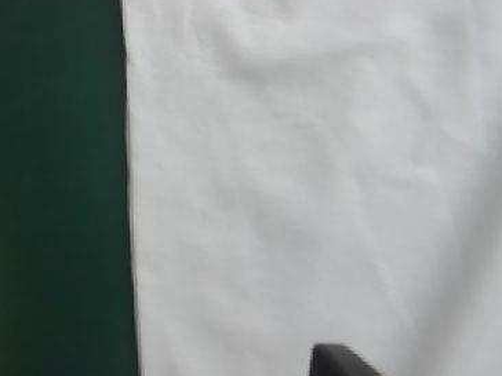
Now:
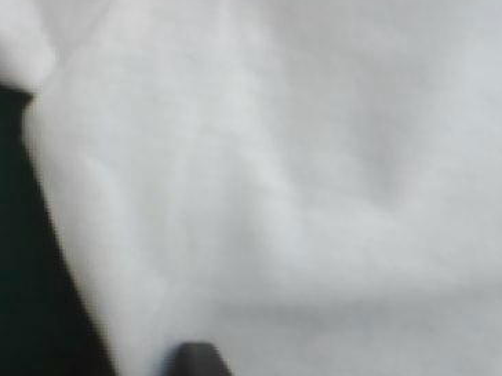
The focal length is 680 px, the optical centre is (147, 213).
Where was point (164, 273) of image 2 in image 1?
[194, 56]
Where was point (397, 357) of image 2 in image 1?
[306, 97]
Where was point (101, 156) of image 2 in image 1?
[165, 4]
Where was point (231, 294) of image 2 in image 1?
[225, 67]
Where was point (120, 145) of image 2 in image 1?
[173, 0]
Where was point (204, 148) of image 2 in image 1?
[210, 3]
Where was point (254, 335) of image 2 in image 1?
[237, 87]
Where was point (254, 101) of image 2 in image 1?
out of view
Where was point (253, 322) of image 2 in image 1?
[236, 81]
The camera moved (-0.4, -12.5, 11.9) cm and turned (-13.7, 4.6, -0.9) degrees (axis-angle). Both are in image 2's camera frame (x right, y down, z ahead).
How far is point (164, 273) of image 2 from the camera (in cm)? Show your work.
Same point in image 1: (194, 56)
Lens distortion: small
With the camera's turn undone = (194, 56) rotated by (13.7, -4.6, 0.9) degrees = (145, -128)
Shift in y = -128 - 273 = -401 px
Pixels from centre = -128 - 213 = -341 px
Depth = (focal length · move down - pixels from centre · move ahead) / shift = (680 · (-12.5) - (-341) · 11.9) / (-401) = (-8500 - (-4057.9)) / (-401) = -4442.1 / (-401) = 11.1 cm
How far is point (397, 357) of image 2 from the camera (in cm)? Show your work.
Same point in image 1: (306, 97)
Lens distortion: small
With the camera's turn undone = (306, 97) rotated by (13.7, -4.6, 0.9) degrees = (262, -75)
Shift in y = -75 - 357 = -432 px
Pixels from centre = -75 - 213 = -288 px
Depth = (focal length · move down - pixels from centre · move ahead) / shift = (680 · (-12.5) - (-288) · 11.9) / (-432) = (-8500 - (-3427.2)) / (-432) = -5072.8 / (-432) = 11.7 cm
